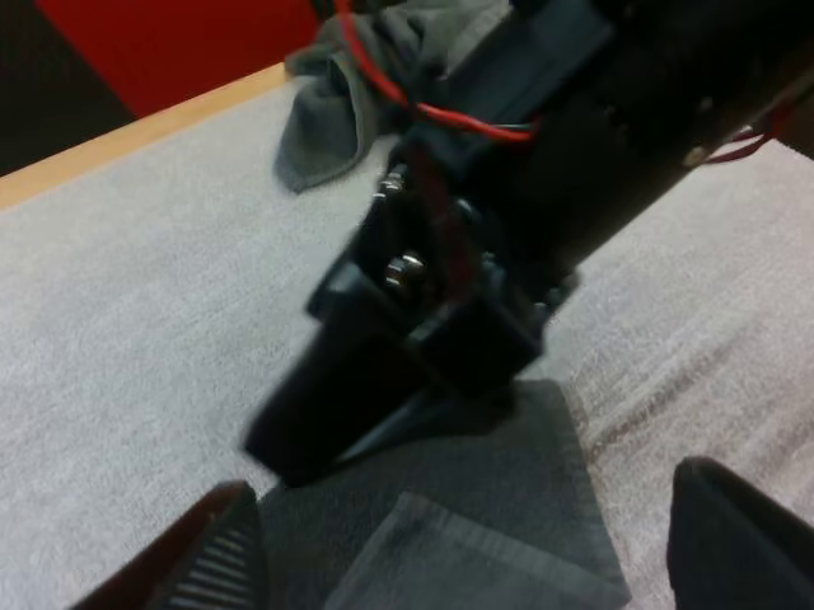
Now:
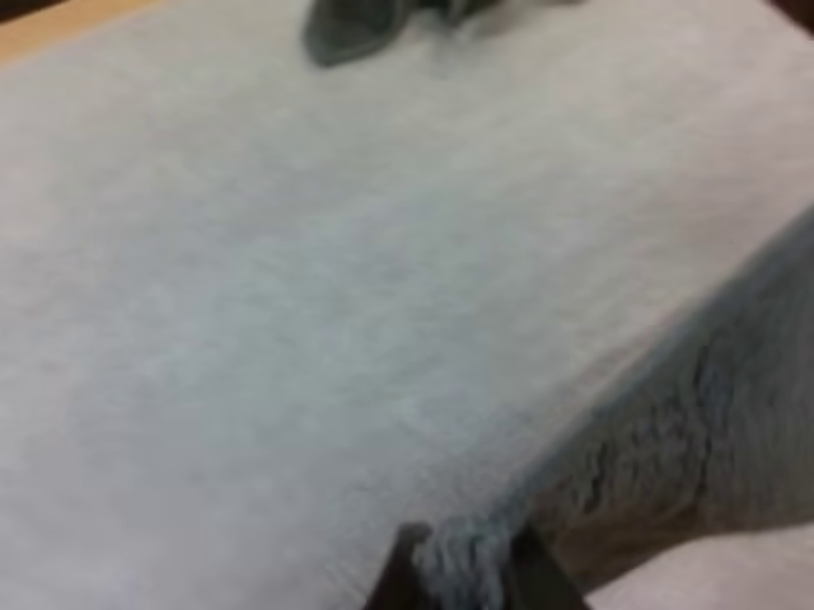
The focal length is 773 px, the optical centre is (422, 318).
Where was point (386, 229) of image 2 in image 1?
hidden
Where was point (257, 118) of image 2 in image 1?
[233, 243]
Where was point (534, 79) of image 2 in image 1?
hidden
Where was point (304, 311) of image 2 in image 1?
hidden
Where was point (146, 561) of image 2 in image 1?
out of view
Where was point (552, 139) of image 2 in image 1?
hidden
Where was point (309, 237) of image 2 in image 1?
hidden
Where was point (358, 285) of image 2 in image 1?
hidden
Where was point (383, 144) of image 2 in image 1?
hidden
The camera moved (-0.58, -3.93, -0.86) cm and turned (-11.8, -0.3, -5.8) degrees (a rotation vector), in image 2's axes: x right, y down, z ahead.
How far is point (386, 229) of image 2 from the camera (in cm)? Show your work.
Same point in image 1: hidden, so can't triangulate
Depth by eye ≈ 49.7 cm
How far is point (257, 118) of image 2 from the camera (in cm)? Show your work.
Same point in image 1: (233, 243)
Lens distortion: small
Corrected for the turn = (233, 243) rotated by (11.8, 0.3, 5.8) degrees = (246, 57)
Disparity in y = 57 - 118 = -61 px
Pixels from centre = 57 - 318 = -261 px
Depth = (focal length * move down - pixels from centre * move ahead) / disparity = (773 * (-3.93) - (-261) * (-0.86)) / (-61) = (-3037.89 - 224.46) / (-61) = -3262.35 / (-61) = 53.5 cm
